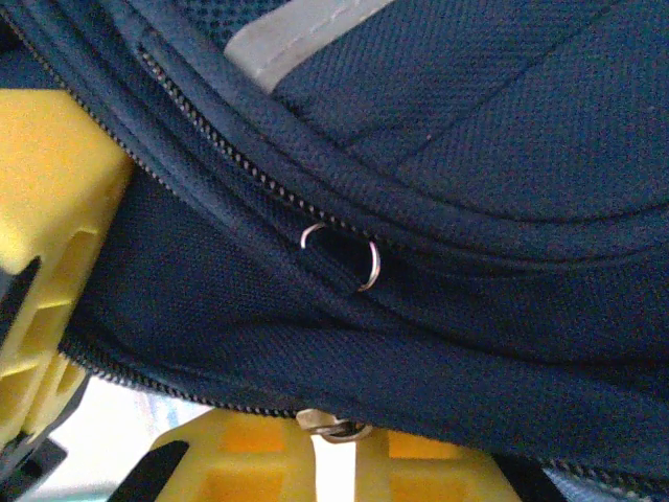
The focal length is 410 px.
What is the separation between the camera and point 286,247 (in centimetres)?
6.8

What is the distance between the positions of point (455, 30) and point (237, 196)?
44mm

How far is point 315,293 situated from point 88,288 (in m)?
0.04

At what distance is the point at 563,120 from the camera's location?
0.07 m

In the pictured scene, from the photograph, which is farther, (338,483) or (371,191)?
(338,483)

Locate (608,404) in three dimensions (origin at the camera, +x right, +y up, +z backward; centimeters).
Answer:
(4.2, -2.3, -6.2)

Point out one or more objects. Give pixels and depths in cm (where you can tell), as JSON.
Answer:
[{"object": "metal zipper slider", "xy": [335, 427], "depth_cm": 6.8}, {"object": "navy fabric", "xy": [418, 345]}, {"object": "small metal ring", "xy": [361, 256]}]

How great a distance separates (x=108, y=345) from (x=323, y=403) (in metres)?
0.04

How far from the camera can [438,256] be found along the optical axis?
6.7 centimetres

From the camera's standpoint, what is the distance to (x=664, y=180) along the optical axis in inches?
2.59

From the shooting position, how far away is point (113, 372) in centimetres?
7.4

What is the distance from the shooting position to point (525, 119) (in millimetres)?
67

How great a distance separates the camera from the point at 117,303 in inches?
2.96

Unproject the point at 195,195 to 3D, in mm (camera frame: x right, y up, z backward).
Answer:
(-22, 9, -67)

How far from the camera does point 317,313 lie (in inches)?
2.66

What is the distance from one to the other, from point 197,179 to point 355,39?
3.4 centimetres

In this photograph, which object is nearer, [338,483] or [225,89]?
[225,89]

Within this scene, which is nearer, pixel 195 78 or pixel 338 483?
pixel 195 78
